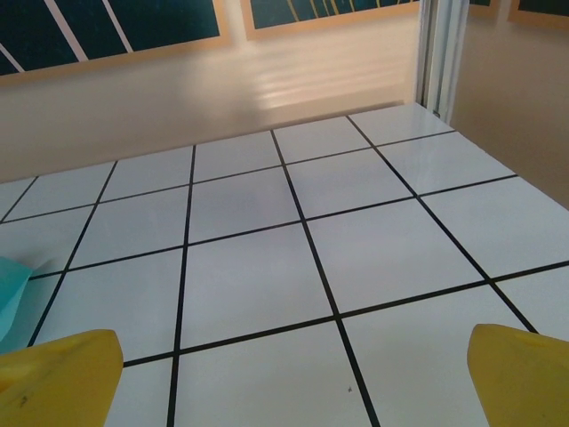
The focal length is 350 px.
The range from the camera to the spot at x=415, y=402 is 171 mm.
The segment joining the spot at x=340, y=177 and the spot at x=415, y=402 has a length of 214 mm.
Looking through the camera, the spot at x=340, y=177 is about 342 mm away.
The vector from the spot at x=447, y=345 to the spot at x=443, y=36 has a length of 400 mm.
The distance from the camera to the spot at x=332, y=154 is 381 mm.
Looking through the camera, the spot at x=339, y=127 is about 433 mm away.
